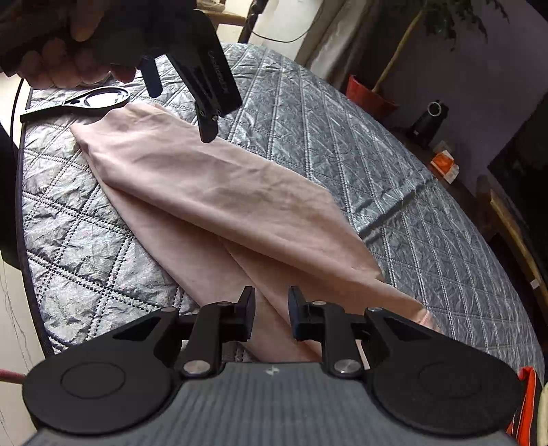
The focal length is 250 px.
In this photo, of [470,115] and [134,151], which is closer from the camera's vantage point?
[134,151]

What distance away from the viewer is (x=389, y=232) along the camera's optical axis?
29.2 centimetres

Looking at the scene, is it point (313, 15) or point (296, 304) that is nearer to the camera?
point (296, 304)

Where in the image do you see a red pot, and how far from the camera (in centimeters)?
(372, 93), 94.1 centimeters

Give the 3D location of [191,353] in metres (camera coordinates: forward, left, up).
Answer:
(0.061, 0.021, -0.033)

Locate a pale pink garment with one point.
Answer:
(212,192)

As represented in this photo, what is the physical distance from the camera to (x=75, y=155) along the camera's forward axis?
0.179 m

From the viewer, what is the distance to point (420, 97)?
106.2cm

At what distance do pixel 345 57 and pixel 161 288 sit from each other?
135.2cm

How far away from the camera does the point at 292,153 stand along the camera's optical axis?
0.996 ft

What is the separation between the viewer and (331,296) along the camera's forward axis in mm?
176

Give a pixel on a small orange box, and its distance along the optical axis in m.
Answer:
[445,165], 0.942 m

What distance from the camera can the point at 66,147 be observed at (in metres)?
0.178

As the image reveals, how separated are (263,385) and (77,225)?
179mm

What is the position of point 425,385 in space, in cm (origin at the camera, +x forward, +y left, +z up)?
(4.3, -3.6, -3.5)

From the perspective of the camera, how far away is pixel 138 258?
163 mm

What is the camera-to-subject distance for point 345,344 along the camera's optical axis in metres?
0.066

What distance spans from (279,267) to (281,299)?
0.092 ft

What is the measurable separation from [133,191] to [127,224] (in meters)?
0.028

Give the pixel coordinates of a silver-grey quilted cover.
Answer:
(308, 113)

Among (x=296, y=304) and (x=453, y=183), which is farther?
(x=453, y=183)
